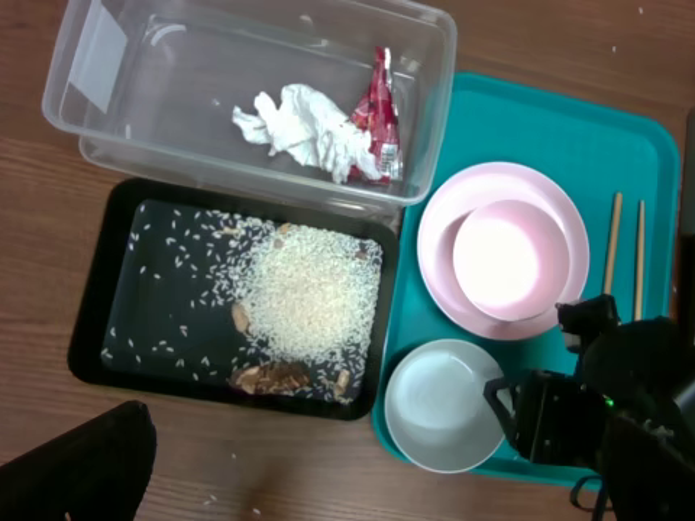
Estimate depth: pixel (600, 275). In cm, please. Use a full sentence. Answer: Pixel (600, 275) appears at a camera distance of 49.8 cm.
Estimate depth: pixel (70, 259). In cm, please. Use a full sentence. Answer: Pixel (70, 259) appears at a camera distance of 46.4 cm.
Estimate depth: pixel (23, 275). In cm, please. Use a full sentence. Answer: Pixel (23, 275) appears at a camera distance of 46.0 cm.
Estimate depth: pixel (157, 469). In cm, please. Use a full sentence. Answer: Pixel (157, 469) appears at a camera distance of 44.6 cm.
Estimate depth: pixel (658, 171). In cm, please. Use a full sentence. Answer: Pixel (658, 171) appears at a camera distance of 51.9 cm.
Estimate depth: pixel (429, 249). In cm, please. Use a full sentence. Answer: Pixel (429, 249) appears at a camera distance of 48.0 cm.
